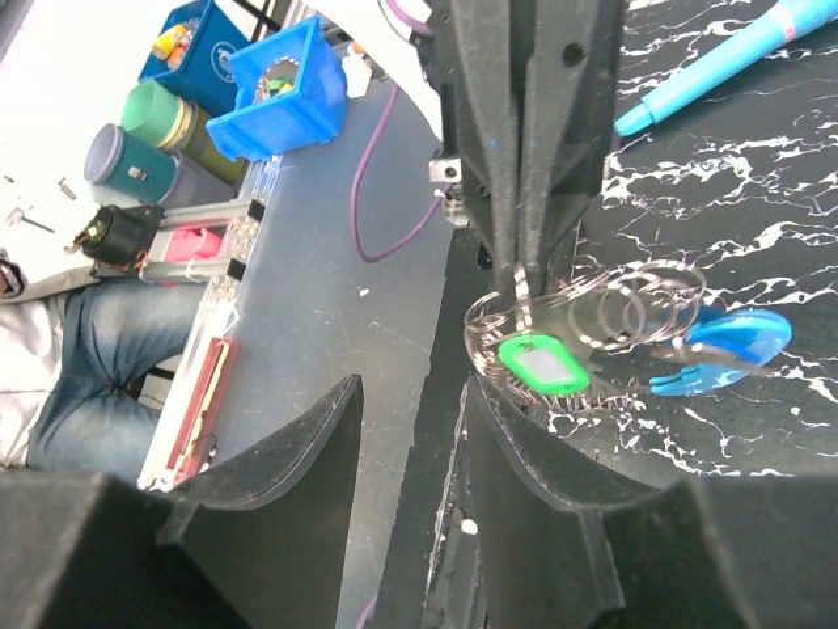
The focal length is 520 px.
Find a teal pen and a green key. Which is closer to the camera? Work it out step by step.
Teal pen: at (757, 33), depth ≈ 49.7 cm
Green key: at (537, 357), depth ≈ 16.4 cm
Depths: 16.4 < 49.7
Answer: green key
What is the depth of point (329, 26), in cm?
95.0
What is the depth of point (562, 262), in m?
0.556
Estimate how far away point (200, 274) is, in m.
0.867
